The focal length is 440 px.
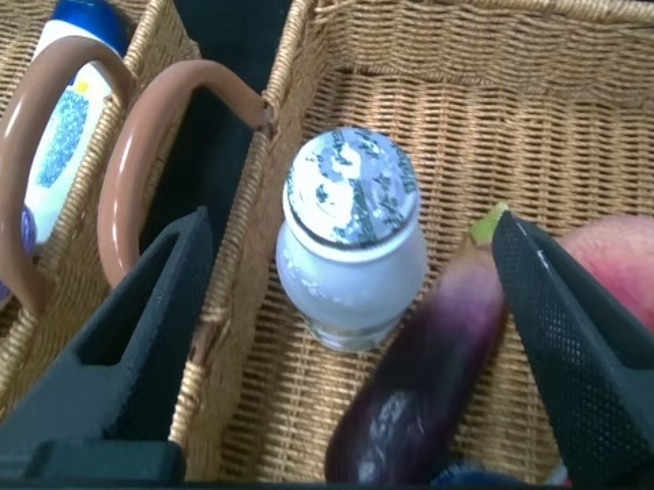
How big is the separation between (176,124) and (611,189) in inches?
10.67

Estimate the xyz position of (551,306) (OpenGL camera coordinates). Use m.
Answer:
(0.054, -0.015, -0.106)

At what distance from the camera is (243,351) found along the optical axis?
22.3cm

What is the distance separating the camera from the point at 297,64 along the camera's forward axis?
0.779 feet

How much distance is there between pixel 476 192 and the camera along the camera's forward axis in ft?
0.87

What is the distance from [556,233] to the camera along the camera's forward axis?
253 millimetres

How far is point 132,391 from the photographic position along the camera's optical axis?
0.08 m

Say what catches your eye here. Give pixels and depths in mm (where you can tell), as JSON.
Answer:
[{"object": "purple eggplant", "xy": [431, 368], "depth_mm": 185}, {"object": "basket handles", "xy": [127, 177], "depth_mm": 138}, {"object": "white bottle", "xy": [346, 252]}]

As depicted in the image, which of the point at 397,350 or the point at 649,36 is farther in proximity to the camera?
the point at 649,36

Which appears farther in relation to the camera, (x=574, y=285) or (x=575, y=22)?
(x=575, y=22)

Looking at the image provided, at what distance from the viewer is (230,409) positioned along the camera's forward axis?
0.22 meters

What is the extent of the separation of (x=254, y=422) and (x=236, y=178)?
0.14 metres

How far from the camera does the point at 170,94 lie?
152mm

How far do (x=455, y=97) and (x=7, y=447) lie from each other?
28.8cm

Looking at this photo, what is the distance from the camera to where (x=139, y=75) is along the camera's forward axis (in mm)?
233

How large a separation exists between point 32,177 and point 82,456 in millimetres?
224

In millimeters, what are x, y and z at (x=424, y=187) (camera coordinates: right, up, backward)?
(58, 35, -266)

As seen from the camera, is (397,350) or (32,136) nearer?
(32,136)
